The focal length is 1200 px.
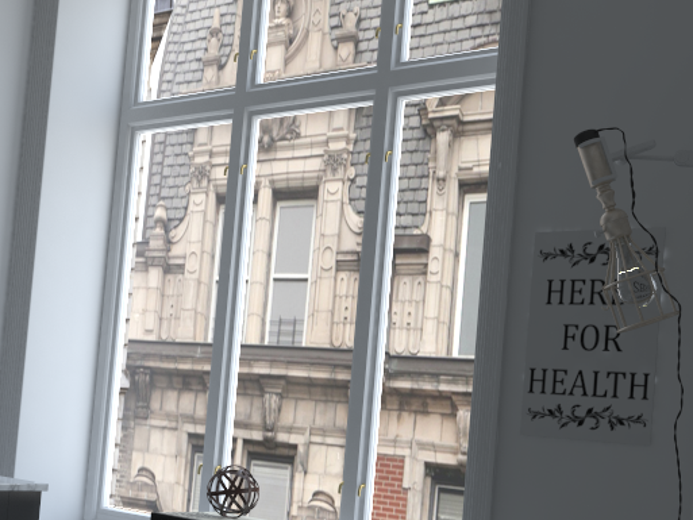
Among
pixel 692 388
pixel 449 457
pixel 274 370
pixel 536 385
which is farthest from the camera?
pixel 274 370

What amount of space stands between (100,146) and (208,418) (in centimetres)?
105

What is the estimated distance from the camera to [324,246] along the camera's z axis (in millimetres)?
3585

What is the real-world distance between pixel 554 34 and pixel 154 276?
178 cm

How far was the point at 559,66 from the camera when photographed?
2761mm

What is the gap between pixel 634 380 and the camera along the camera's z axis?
2521 mm

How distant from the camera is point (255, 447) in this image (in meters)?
3.64

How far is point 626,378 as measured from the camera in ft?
8.31

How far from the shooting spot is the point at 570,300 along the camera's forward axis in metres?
2.64

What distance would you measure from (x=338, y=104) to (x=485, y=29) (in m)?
0.51

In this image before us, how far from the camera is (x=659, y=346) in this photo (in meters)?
2.50

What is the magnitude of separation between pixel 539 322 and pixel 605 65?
1.91ft

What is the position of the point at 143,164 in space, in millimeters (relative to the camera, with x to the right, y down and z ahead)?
(-698, -328, 4156)

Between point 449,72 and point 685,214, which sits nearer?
point 685,214

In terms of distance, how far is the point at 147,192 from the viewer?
13.5 feet

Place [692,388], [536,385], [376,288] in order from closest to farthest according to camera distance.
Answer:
1. [692,388]
2. [536,385]
3. [376,288]

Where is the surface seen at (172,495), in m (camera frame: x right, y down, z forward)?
(-0.57, 0.76, 3.83)

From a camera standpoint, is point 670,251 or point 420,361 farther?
point 420,361

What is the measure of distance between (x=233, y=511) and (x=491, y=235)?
114cm

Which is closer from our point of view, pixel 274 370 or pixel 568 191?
pixel 568 191

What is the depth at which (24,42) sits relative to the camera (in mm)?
4015

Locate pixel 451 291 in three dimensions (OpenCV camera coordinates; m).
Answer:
(0.29, 0.09, 3.28)

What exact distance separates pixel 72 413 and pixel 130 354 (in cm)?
28
